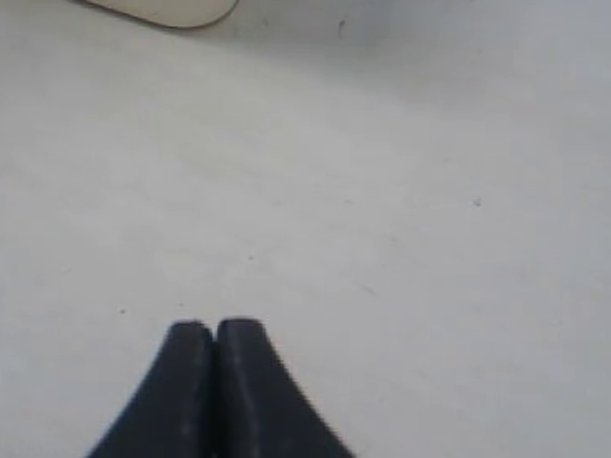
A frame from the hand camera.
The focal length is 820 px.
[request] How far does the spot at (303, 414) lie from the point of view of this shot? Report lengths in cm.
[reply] It's 9.1 cm away.
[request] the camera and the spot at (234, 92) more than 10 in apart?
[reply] yes
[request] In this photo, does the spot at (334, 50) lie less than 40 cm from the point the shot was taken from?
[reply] no
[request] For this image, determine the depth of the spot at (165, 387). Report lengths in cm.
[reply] Depth: 9.5 cm.
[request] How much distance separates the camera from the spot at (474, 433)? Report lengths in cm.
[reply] It's about 40.7 cm away.
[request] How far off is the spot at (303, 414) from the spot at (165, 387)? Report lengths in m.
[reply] Best guess: 0.016 m.
